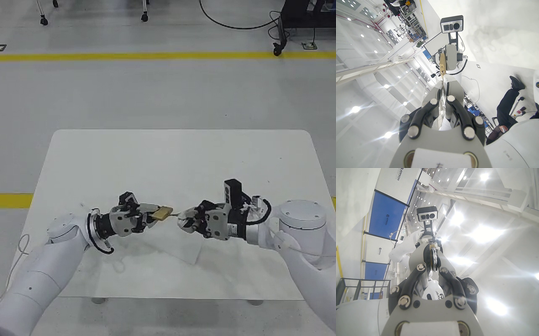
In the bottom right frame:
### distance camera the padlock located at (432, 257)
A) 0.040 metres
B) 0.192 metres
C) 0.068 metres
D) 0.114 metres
D

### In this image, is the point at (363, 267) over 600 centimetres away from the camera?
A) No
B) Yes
A

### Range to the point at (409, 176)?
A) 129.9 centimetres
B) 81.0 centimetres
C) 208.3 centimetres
C

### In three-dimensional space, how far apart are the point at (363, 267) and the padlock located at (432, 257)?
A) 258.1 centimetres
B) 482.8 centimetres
B

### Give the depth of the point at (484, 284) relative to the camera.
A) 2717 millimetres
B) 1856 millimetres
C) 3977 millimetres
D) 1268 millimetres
C

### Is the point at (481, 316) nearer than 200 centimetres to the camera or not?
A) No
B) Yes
A

